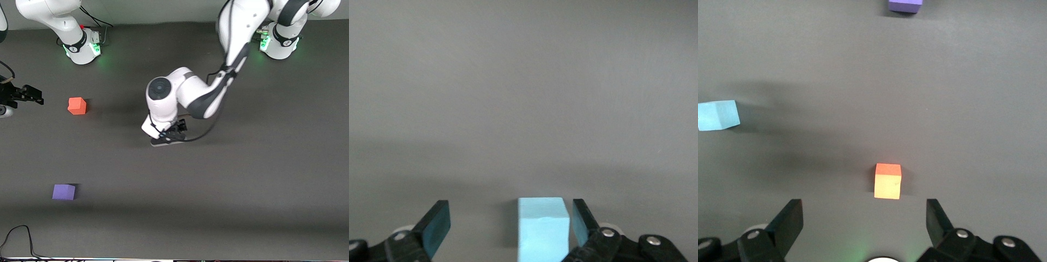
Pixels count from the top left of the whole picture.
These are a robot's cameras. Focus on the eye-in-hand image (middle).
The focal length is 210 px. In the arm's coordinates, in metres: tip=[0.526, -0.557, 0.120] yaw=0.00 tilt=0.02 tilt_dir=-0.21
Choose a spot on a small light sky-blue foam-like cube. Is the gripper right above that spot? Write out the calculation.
Small light sky-blue foam-like cube: at (542, 228)
Spot straight below the gripper: (516, 169)
Error right in the picture ~ 0.032 m
Error up in the picture ~ -0.062 m
Picture right, in the arm's axes = (cos(yaw), sin(yaw)) = (cos(0.00), sin(0.00)) = (1.000, 0.000)
Picture up, in the arm's axes = (-sin(yaw), cos(yaw)) = (0.000, 1.000)
Move = error right * picture right + error up * picture up = 0.032 * (1.000, 0.000) + (-0.062) * (0.000, 1.000) = (0.032, -0.062) m
Goal = tip + move = (0.526, -0.557) + (0.032, -0.062) = (0.558, -0.619) m
Length of the move = sqrt(0.032**2 + (-0.062)**2) = 0.070 m
Lined up (within 0.02 m)? 0.070 >= 0.02, so no
